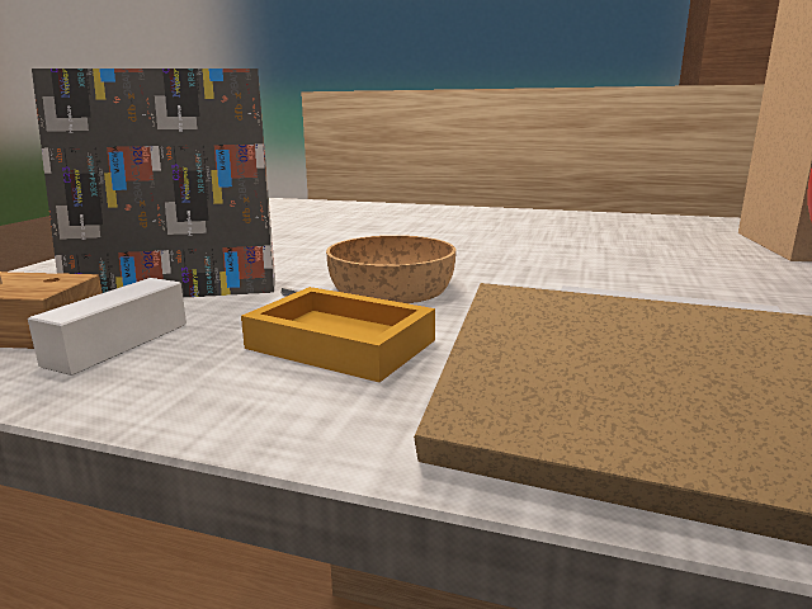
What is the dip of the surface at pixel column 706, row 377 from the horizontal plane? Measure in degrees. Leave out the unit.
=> 18
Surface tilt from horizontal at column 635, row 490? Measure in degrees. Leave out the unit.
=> 72
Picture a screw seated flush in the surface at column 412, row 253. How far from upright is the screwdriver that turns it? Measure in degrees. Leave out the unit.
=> 80
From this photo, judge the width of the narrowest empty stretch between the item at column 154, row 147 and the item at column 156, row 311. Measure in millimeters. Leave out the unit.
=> 39
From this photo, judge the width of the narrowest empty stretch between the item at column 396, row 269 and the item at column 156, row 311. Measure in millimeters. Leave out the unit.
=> 89
